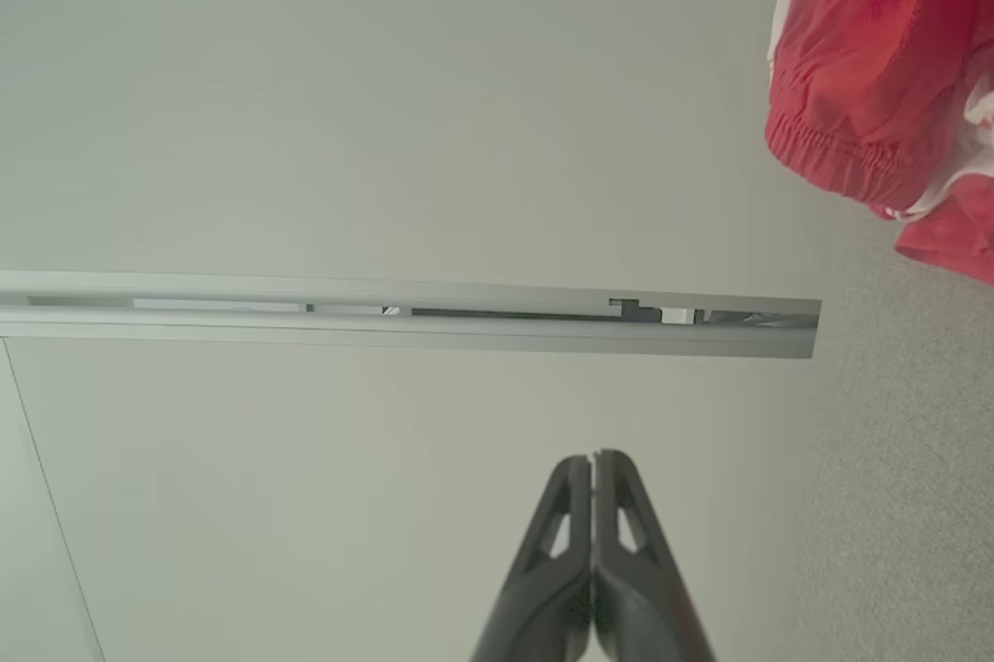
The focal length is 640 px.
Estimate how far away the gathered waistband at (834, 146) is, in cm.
22.2
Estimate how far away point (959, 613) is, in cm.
22.8
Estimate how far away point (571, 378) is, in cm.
74.1
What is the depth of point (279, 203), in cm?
68.4
